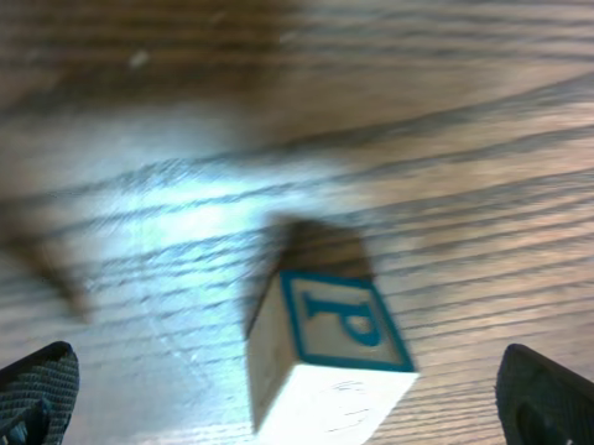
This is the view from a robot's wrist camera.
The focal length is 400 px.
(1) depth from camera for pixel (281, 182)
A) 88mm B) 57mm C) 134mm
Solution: A) 88mm
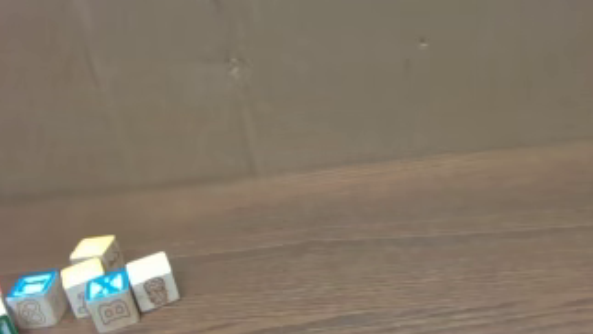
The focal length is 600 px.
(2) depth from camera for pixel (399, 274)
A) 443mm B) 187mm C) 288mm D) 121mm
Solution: A) 443mm
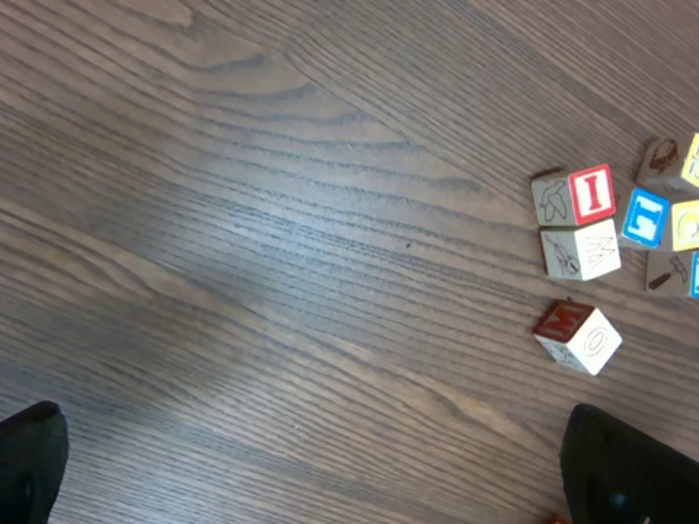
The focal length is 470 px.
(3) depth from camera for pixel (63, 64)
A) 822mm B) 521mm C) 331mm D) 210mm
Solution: D) 210mm
